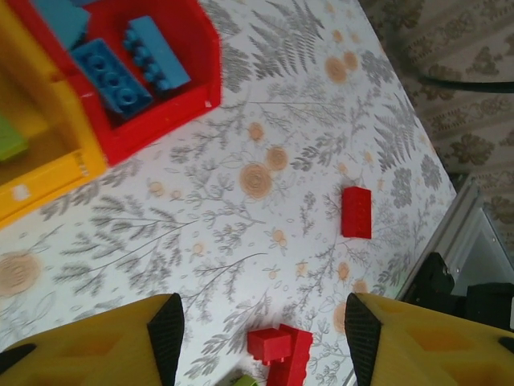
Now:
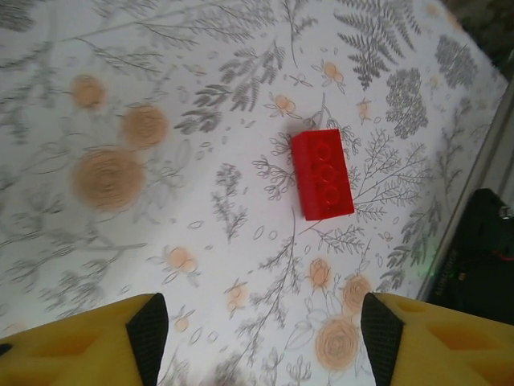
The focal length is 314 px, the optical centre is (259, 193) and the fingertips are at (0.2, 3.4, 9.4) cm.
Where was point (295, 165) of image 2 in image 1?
[342, 204]
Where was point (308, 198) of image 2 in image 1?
[348, 224]
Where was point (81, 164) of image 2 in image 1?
[245, 168]
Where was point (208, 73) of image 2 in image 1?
[310, 139]
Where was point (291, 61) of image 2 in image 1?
[349, 145]
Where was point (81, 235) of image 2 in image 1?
[238, 206]
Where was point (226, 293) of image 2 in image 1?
[296, 265]
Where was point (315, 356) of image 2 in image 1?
[332, 321]
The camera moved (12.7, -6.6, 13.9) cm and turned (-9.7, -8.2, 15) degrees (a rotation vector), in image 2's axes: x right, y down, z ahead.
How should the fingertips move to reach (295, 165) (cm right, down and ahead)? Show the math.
In image 1: (342, 204)
Lens distortion: small
With the camera's turn undone = (342, 204) rotated by (9.7, 8.2, -15) degrees = (386, 121)
Disparity in x = 386 - 295 = 91 px
Pixels from centre = 386 - 259 = 127 px
Depth = (focal length * move right - pixels from centre * move ahead) / disparity = (314 * 12.7 - 127 * 13.9) / 91 = (3987.8 - 1765.3) / 91 = 2222.5 / 91 = 24.4 cm
Right of the camera = (x - centre x) * depth / focal length = (295 - 259) * 24.4 / 314 = 2.8 cm
Down from the camera = (y - centre y) * depth / focal length = (165 - 193) * 24.4 / 314 = -2.2 cm
Offset = (right, down, depth) - fingertips = (2.8, -2.2, 24.4) - (0.2, 3.4, 9.4) = (2.6, -5.6, 15.0) cm
Would the fingertips close on that exact spot? no
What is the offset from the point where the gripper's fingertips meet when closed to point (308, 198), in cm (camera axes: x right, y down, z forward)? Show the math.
In image 1: (348, 224)
Lens distortion: small
With the camera's turn undone = (348, 224) rotated by (9.7, 8.2, -15) degrees = (397, 140)
Disparity in x = 397 - 308 = 89 px
Pixels from centre = 397 - 259 = 138 px
Depth = (focal length * move right - pixels from centre * move ahead) / disparity = (314 * 12.7 - 138 * 13.9) / 89 = (3987.8 - 1918.2) / 89 = 2069.6 / 89 = 23.3 cm
Right of the camera = (x - centre x) * depth / focal length = (308 - 259) * 23.3 / 314 = 3.6 cm
Down from the camera = (y - centre y) * depth / focal length = (198 - 193) * 23.3 / 314 = 0.4 cm
Offset = (right, down, depth) - fingertips = (3.6, 0.4, 23.3) - (0.2, 3.4, 9.4) = (3.4, -3.0, 13.9) cm
Would the fingertips close on that exact spot? no
